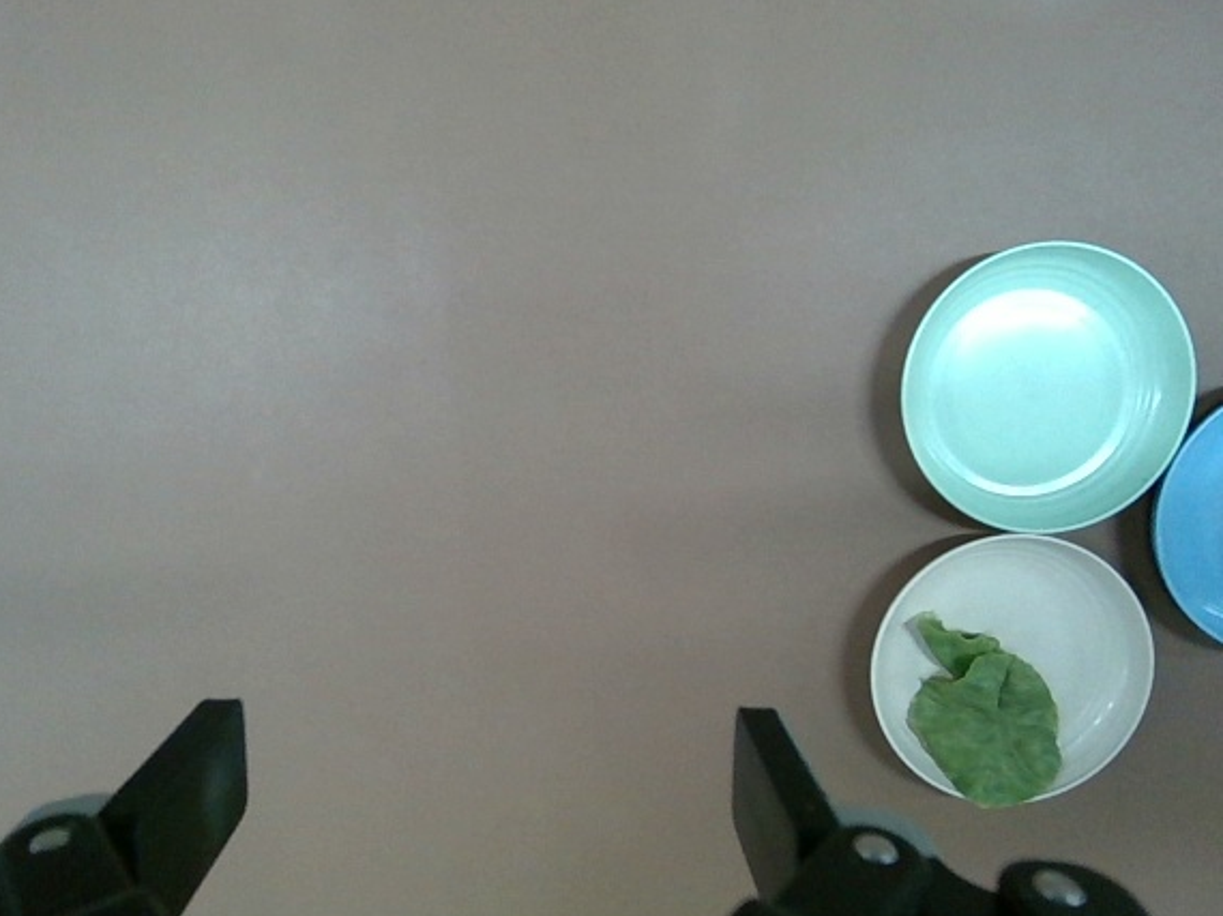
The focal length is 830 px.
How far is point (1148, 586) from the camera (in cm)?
59.8
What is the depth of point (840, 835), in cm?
10.9
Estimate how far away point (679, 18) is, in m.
0.56
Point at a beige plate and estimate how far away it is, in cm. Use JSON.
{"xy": [1082, 608], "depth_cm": 59.1}
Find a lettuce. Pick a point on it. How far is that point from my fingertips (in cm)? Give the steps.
Where the fingertips would meet: at (491, 748), depth ≈ 16.4 cm
Lettuce: at (990, 715), depth ≈ 58.9 cm
Ahead = object depth − fingertip depth = 58.9 − 16.4 = 42.5 cm
Right of the fingertips ≈ 33.0 cm
Down from the fingertips ≈ 13.9 cm
Total distance = √(ahead² + right² + down²) = √(42.5² + 33.0² + 13.9²) = 55.6 cm
